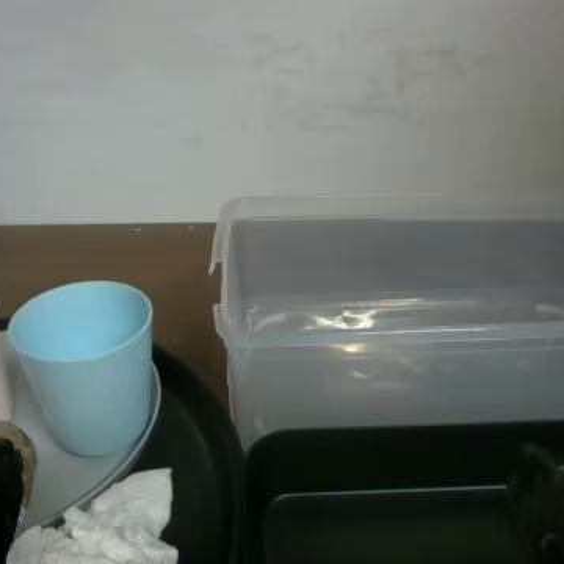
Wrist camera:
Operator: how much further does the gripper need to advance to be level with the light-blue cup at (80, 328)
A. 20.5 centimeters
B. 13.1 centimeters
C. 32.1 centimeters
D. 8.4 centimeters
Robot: A
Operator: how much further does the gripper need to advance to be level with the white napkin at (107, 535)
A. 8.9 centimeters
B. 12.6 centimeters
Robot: A
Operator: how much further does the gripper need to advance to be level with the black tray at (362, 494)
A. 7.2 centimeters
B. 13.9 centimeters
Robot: B
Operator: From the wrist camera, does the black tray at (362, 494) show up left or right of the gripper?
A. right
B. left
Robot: A
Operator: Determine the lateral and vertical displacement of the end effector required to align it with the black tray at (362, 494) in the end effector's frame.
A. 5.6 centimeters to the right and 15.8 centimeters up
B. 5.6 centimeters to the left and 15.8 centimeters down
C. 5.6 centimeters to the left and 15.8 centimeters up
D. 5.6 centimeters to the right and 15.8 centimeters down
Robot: D
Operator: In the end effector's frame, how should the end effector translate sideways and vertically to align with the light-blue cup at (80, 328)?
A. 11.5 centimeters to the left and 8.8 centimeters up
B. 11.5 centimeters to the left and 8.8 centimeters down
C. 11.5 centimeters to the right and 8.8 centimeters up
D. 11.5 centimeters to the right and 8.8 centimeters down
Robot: B
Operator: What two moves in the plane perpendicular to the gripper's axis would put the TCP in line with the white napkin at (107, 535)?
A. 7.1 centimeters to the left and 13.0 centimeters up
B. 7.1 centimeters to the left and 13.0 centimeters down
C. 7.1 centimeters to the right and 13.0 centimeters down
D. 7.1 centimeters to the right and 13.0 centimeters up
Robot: B
